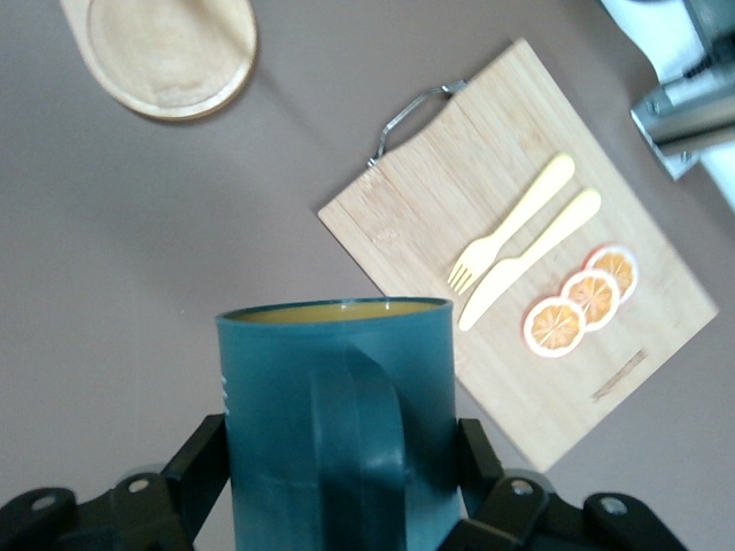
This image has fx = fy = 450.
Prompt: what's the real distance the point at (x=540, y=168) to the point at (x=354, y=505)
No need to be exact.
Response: approximately 37 centimetres

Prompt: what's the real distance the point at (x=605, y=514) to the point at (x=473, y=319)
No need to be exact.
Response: approximately 31 centimetres

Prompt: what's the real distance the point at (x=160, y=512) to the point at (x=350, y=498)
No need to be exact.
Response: approximately 4 centimetres

